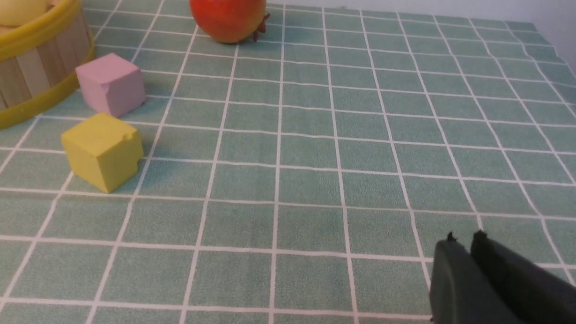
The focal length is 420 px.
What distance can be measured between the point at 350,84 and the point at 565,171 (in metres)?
0.200

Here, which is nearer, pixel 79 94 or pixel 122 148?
pixel 122 148

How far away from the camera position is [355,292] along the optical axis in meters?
0.248

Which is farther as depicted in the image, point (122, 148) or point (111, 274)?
point (122, 148)

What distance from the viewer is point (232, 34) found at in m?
0.432

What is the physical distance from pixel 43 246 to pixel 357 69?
0.319 meters

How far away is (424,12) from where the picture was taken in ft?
1.814

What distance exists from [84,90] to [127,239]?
14.8 cm

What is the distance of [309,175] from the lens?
318 mm

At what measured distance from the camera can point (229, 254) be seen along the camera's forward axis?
261 mm

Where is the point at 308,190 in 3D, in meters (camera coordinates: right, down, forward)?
(0.015, 0.021, 0.307)

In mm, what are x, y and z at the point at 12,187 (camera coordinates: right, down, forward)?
(-183, 17, 288)

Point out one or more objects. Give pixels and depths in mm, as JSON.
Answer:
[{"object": "basket", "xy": [30, 63], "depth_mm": 324}]

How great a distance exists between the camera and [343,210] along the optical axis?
11.61 inches

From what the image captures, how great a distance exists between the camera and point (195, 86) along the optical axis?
393 mm

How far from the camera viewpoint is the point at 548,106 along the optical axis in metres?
0.416

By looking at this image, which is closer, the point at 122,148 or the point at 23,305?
the point at 23,305

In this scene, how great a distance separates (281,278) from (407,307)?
7.5 cm
